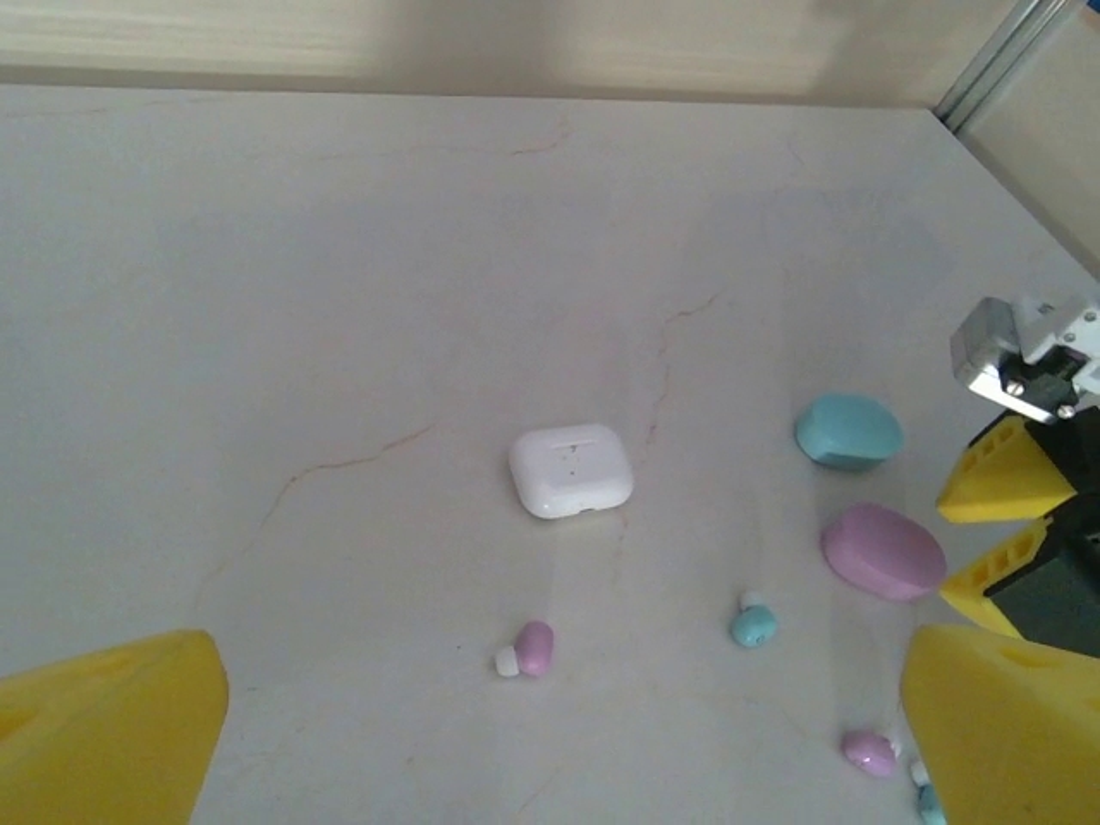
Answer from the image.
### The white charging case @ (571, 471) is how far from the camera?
32.1 centimeters

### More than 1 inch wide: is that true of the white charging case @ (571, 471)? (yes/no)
yes

